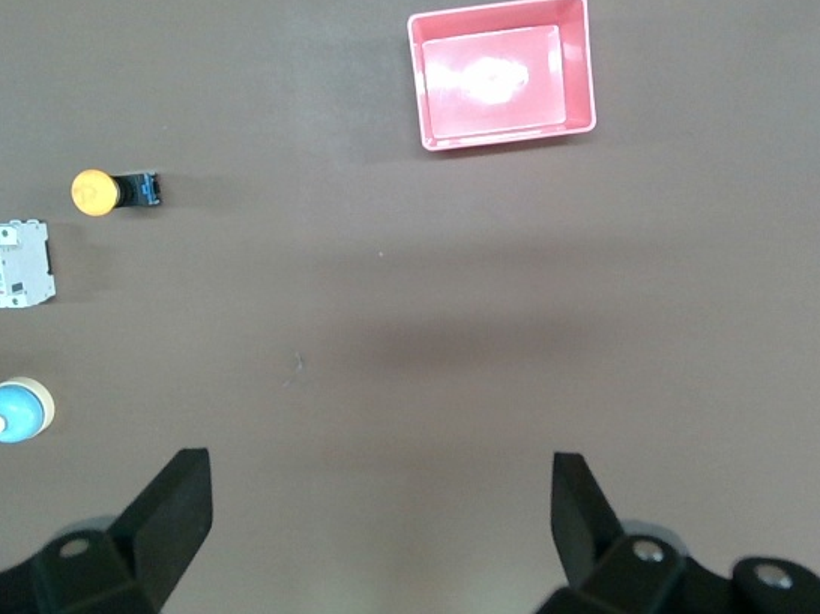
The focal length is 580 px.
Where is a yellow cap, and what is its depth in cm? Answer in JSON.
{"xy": [93, 186], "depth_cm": 48.6}
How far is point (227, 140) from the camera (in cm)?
55.2
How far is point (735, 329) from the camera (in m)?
0.573
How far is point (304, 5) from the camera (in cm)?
52.9
